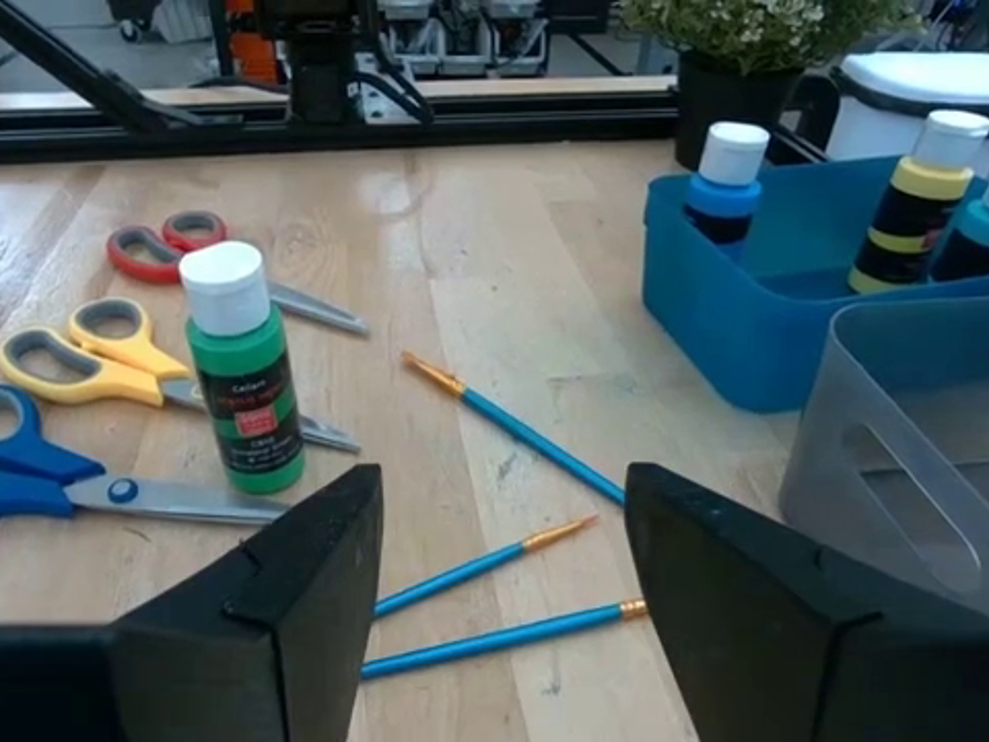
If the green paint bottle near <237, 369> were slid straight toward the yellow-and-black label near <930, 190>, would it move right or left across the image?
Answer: right
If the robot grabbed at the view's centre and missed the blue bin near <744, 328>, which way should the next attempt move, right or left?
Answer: right
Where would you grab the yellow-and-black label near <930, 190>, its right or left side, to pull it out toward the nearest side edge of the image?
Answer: right
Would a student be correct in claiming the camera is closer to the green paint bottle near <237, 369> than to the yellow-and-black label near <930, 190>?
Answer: yes
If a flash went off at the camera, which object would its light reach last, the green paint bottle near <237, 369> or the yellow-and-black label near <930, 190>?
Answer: the yellow-and-black label
